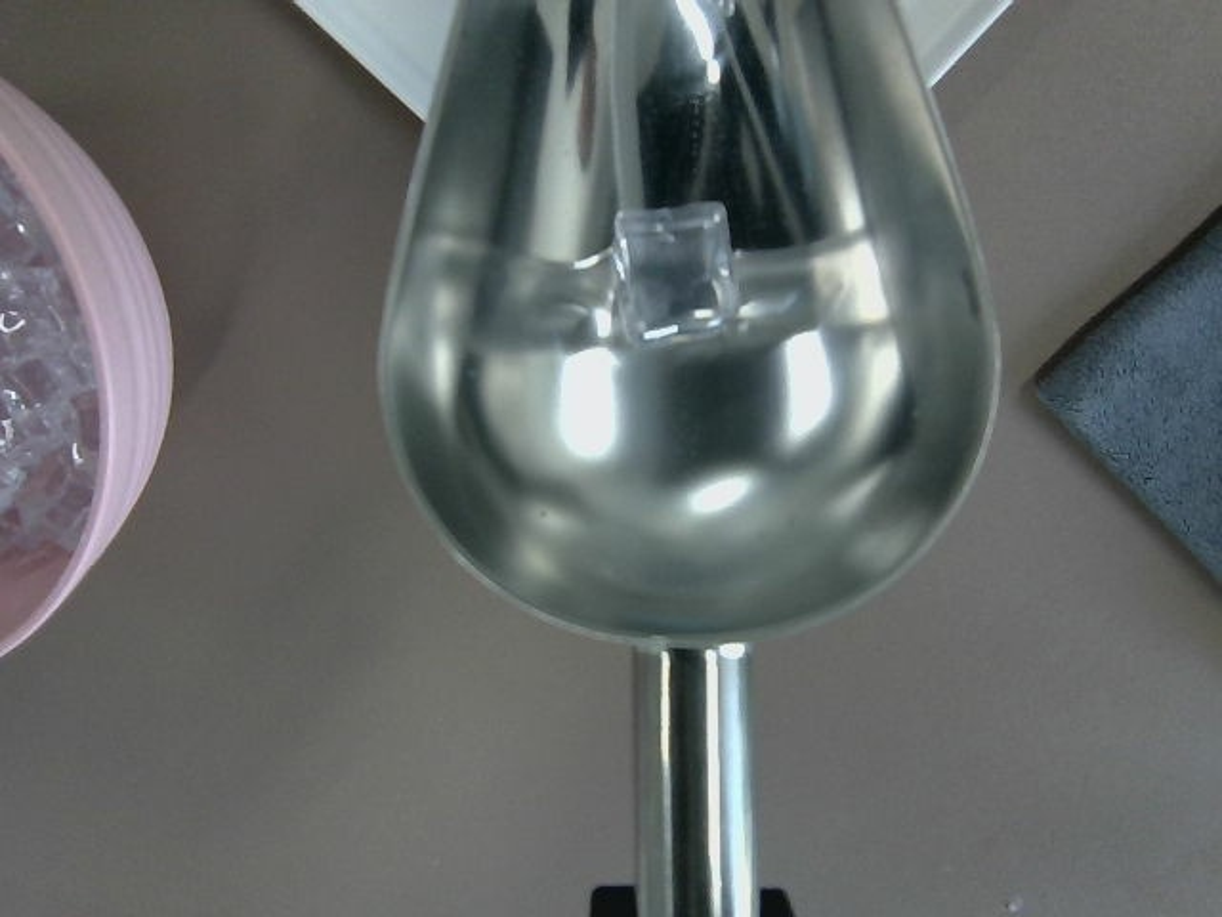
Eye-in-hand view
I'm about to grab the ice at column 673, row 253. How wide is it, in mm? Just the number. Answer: 20
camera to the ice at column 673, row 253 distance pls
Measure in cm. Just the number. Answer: 15.5
